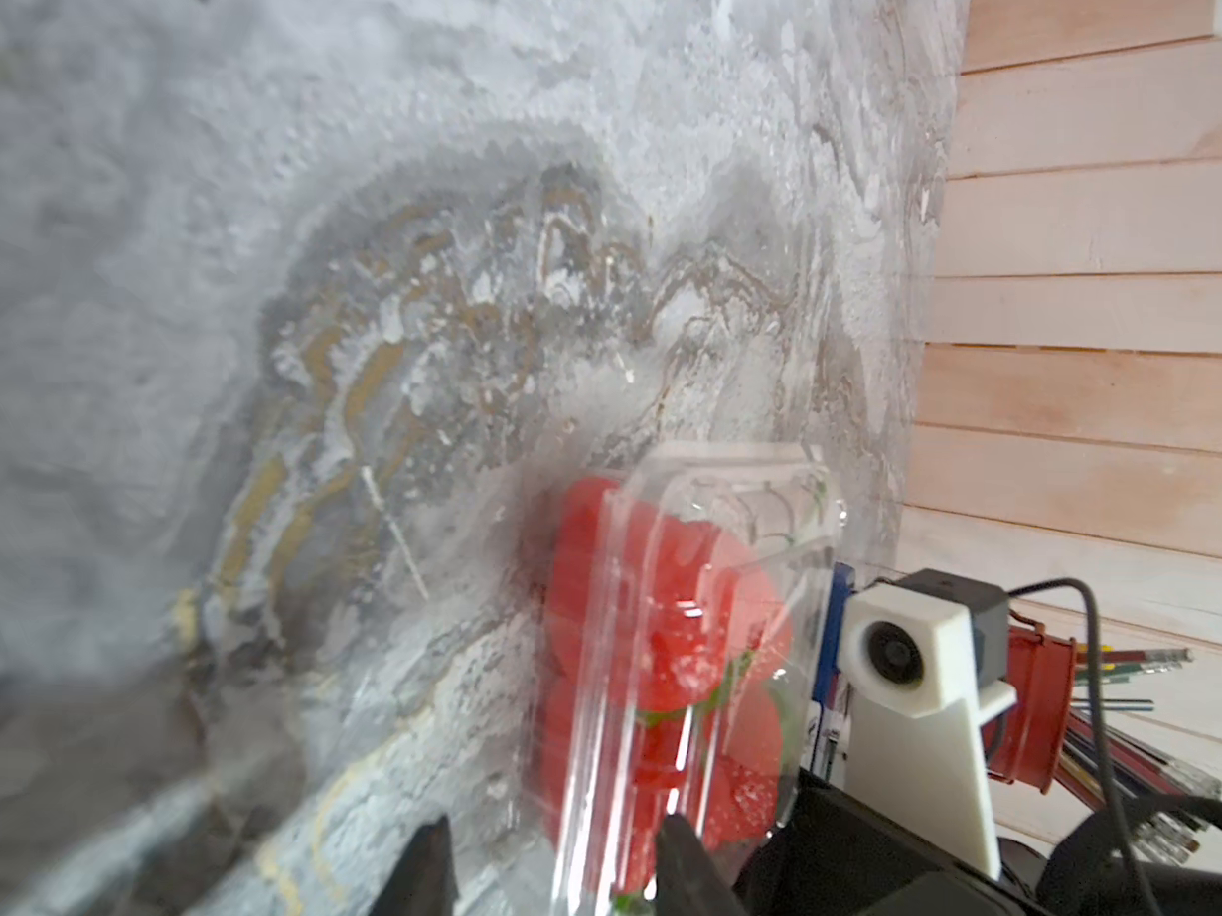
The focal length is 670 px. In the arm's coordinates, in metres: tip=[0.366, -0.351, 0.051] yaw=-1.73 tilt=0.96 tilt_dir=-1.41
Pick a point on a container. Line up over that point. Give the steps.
Container: pixel (699, 690)
Spot straight below the gripper: (401, 760)
Offset right in the picture ≈ 0.053 m
Offset up in the picture ≈ -0.002 m
Picture right, in the arm's axes = (cos(yaw), sin(yaw)) = (cos(-1.73), sin(-1.73)) = (-0.159, -0.987)
Picture up, in the arm's axes = (-sin(yaw), cos(yaw)) = (0.987, -0.159)
Move = offset right × picture right + offset up × picture up = 0.053 × (-0.159, -0.987) + (-0.002) × (0.987, -0.159) = (-0.010, -0.052) m
Goal = tip + move = (0.366, -0.351) + (-0.010, -0.052) = (0.356, -0.403) m
Length of the move = √((-0.010)² + (-0.052)²) = 0.053 m
Lined up to begin with (within 0.02 m)? 0.053 ≥ 0.02, so no
